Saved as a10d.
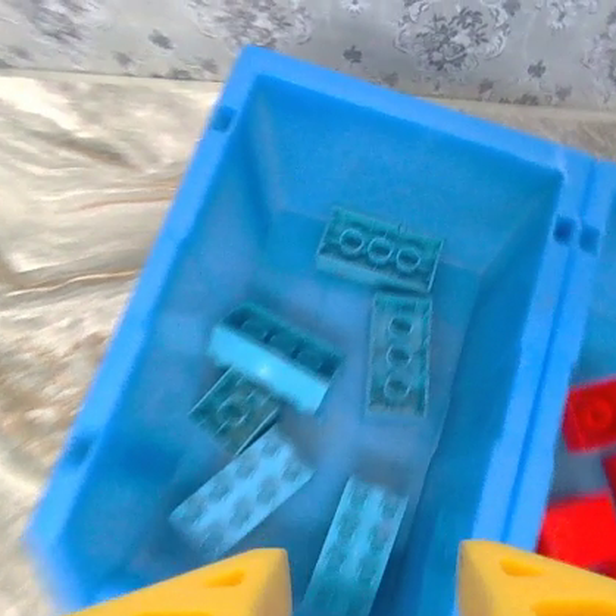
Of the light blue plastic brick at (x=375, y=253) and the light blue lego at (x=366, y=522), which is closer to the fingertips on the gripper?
the light blue lego
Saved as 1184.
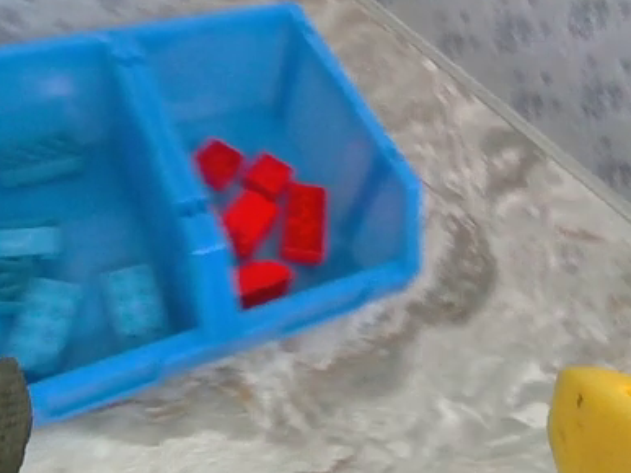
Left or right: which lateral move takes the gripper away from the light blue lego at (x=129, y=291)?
right
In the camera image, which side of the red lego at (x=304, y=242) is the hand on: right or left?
left
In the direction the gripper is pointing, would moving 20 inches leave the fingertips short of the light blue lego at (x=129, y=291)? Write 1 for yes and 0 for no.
0
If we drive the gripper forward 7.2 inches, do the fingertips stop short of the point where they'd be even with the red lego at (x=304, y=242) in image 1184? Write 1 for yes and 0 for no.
1
